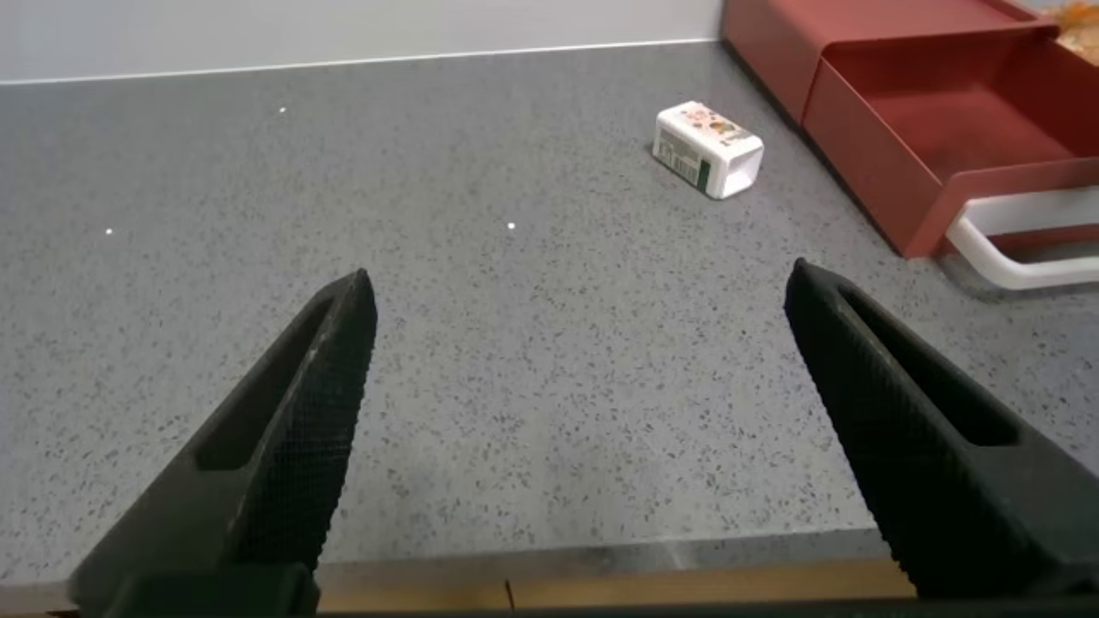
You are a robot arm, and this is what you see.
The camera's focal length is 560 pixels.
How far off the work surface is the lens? 257 millimetres
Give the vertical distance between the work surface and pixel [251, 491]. 194 millimetres
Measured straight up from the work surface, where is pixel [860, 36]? 77 millimetres
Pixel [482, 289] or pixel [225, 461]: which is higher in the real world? Pixel [225, 461]
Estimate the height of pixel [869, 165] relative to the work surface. 32 millimetres
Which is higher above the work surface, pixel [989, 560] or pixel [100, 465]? Pixel [989, 560]
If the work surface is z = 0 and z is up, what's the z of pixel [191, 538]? 196 millimetres
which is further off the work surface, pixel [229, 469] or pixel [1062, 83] Pixel [229, 469]
